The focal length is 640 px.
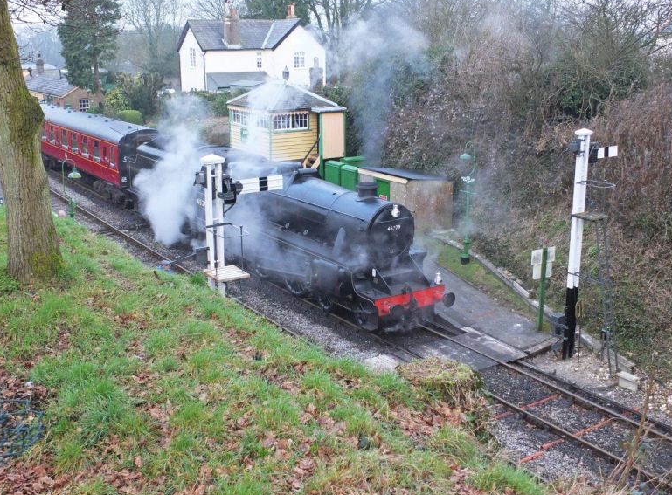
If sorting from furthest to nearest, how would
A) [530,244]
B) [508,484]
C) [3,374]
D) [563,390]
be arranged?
[530,244]
[563,390]
[3,374]
[508,484]

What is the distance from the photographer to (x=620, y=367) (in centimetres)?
1090

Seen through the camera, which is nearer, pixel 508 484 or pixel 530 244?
pixel 508 484

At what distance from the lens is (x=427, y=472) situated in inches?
224

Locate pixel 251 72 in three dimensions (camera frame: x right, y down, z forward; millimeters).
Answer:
(-4730, -9753, 35771)

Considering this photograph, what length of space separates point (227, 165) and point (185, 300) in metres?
5.67

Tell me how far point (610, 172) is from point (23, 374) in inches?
480

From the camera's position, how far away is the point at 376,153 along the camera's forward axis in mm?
21889

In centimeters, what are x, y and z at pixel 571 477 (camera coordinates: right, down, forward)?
(275, 269, 748)

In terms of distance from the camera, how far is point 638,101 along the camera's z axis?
14.6m

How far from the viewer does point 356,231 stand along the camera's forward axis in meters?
12.0

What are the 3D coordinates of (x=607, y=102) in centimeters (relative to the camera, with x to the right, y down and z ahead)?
(662, -354, 1559)

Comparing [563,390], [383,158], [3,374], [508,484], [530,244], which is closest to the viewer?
[508,484]

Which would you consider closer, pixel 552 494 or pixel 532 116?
pixel 552 494

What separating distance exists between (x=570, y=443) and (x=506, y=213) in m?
8.83

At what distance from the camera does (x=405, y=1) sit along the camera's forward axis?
3105 cm

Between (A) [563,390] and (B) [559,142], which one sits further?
(B) [559,142]

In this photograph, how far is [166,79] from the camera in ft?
142

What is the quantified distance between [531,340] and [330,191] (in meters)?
4.88

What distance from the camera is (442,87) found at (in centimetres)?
2072

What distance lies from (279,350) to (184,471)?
2.59 meters

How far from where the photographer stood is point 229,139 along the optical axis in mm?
26631

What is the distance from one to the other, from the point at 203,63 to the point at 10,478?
32220 mm
